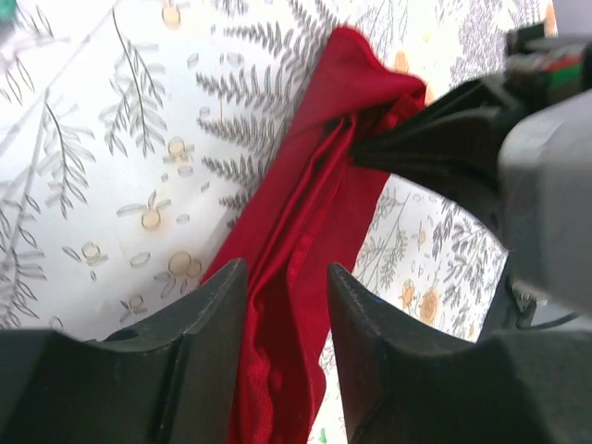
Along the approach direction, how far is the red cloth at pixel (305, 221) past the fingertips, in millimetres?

44mm more.

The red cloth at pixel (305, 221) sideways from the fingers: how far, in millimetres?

About 10mm right.

